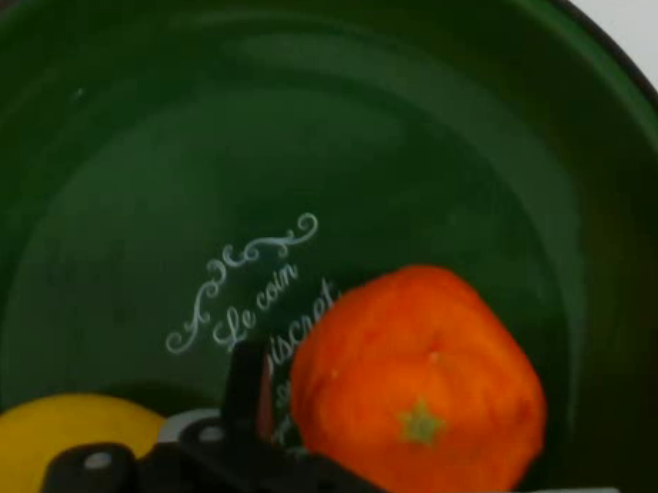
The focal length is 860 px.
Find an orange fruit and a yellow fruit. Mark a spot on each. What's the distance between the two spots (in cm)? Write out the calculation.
Orange fruit: at (418, 380), depth ≈ 18.3 cm
Yellow fruit: at (17, 476), depth ≈ 17.2 cm
Gap in the image plane ≈ 8.2 cm
Depth gap = 18.3 − 17.2 = 1.1 cm
Total distance = √(gap in the image plane² + depth gap²) = √(8.2² + 1.1²) = 8.3 cm
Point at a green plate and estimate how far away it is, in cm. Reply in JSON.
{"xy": [146, 102], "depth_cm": 24.0}
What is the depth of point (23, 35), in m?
0.23
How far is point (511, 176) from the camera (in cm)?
22.9
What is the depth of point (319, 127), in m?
0.24
